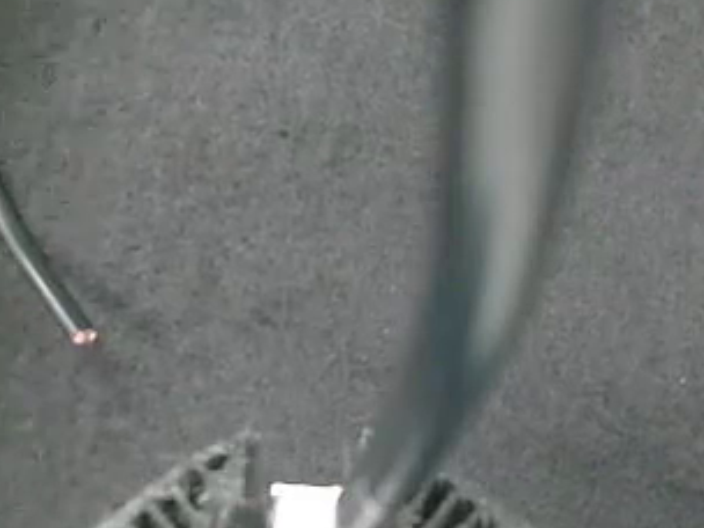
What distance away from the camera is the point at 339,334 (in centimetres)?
21.1

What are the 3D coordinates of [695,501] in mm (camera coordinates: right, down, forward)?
(67, 46, 201)

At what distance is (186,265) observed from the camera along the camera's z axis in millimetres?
216

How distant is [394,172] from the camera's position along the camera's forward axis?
0.221 meters

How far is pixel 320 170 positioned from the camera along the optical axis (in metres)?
0.221

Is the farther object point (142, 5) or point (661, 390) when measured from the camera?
point (142, 5)

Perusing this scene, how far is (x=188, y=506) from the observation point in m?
0.111

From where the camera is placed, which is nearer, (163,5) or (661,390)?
(661,390)

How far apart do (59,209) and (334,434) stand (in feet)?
0.241

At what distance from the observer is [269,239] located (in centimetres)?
21.7

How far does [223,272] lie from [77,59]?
2.25 inches

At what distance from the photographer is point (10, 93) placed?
22.7cm

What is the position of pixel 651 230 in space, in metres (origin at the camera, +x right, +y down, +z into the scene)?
(0.062, -0.007, 0.216)

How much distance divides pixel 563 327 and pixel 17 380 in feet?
0.359

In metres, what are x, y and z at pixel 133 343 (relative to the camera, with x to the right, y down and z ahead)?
(-0.044, 0.016, 0.211)

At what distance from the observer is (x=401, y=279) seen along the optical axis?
21.4 centimetres

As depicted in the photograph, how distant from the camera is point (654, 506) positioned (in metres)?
0.201

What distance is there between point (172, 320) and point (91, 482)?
3.5 centimetres

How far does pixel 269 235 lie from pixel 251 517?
4.27 inches
